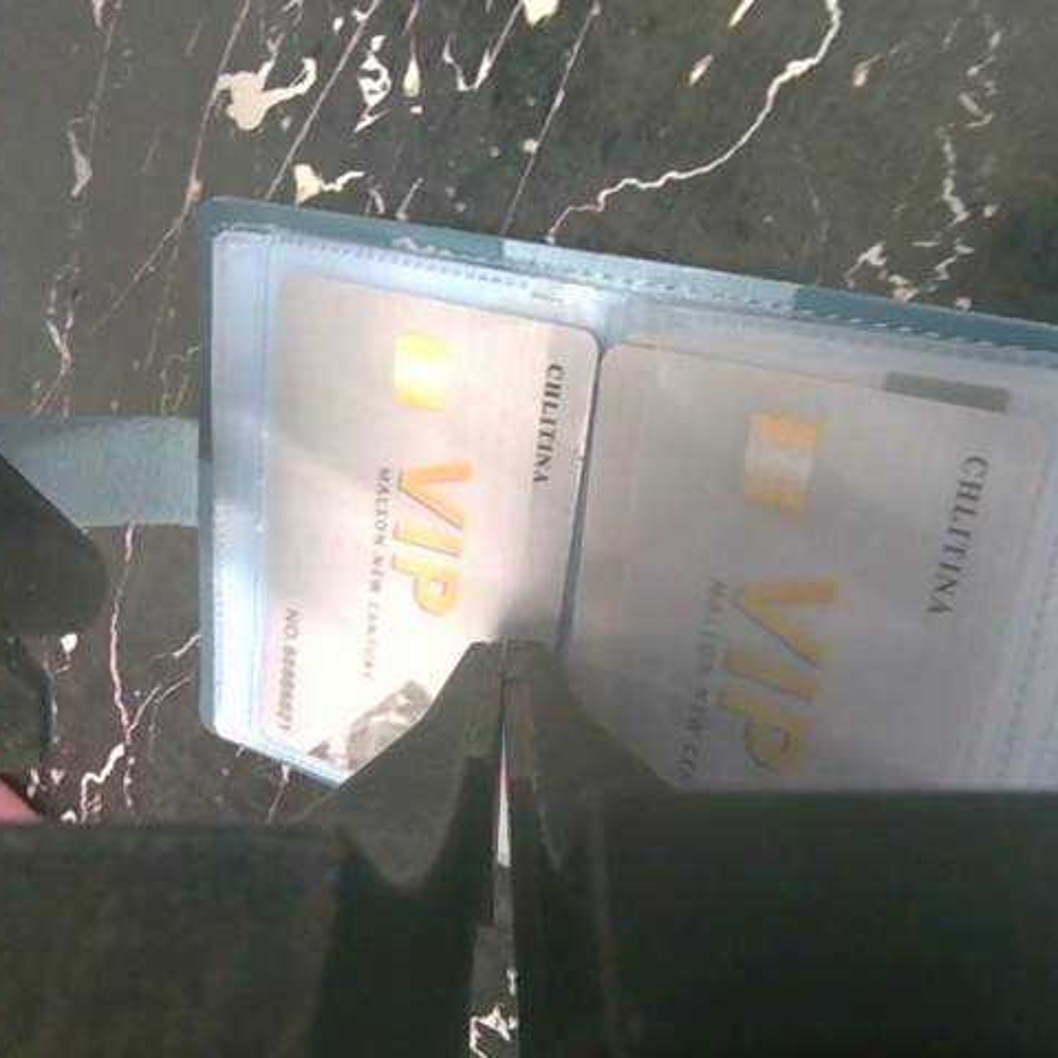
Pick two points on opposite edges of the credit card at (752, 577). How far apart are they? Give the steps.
Actual size ≈ 5.5 cm
Edges: (581, 554), (1013, 612)
Apparent size = √((1013 - 581)² + (612 - 554)²) = 436 px
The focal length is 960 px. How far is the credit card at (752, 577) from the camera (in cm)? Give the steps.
Depth = focal length × actual size / apparent size = 960 × 5.5 / 436 = 12.1 cm
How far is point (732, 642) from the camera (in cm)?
12.3
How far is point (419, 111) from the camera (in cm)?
14.4
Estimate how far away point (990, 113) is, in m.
0.107
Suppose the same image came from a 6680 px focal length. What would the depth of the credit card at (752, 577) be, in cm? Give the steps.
Depth = focal length × actual size / apparent size = 6680 × 5.5 / 436 = 84.3 cm
